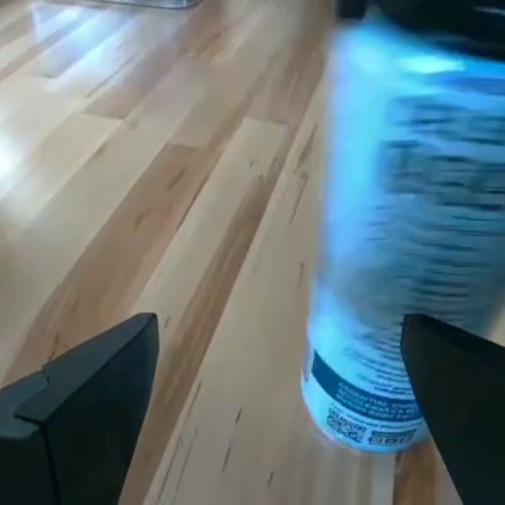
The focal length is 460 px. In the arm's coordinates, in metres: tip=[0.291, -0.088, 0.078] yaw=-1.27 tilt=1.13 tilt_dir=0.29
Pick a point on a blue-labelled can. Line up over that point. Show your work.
Blue-labelled can: at (425, 267)
Spot straight below the gripper: (270, 473)
Error right in the picture ≈ 0.029 m
Error up in the picture ≈ 0.005 m
Picture right, in the arm's axes = (cos(yaw), sin(yaw)) = (cos(-1.27), sin(-1.27)) = (0.296, -0.955)
Picture up, in the arm's axes = (-sin(yaw), cos(yaw)) = (0.955, 0.296)
Move = error right * picture right + error up * picture up = 0.029 * (0.296, -0.955) + 0.005 * (0.955, 0.296) = (0.013, -0.026) m
Target = tip + move = (0.291, -0.088) + (0.013, -0.026) = (0.304, -0.114) m
Distance to move = sqrt(0.013^2 + (-0.026)^2) = 0.029 m
Lined up to begin with (within 0.02 m)? 0.029 >= 0.02, so no
